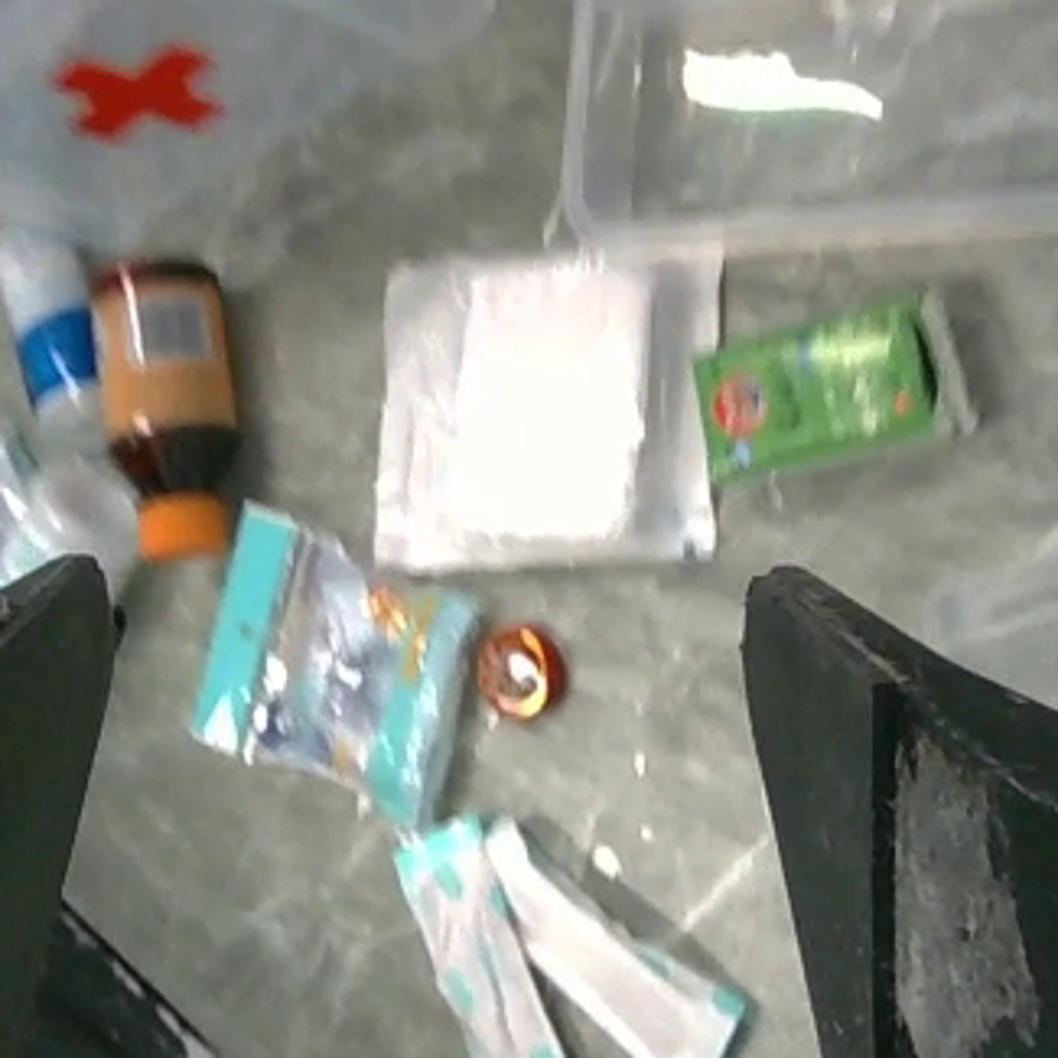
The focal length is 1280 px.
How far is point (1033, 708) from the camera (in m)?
0.10
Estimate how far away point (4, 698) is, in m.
0.11
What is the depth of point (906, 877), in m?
0.09
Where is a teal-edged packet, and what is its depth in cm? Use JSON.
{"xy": [333, 668], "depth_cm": 39.5}
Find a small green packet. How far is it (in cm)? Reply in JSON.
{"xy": [854, 385], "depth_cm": 29.5}
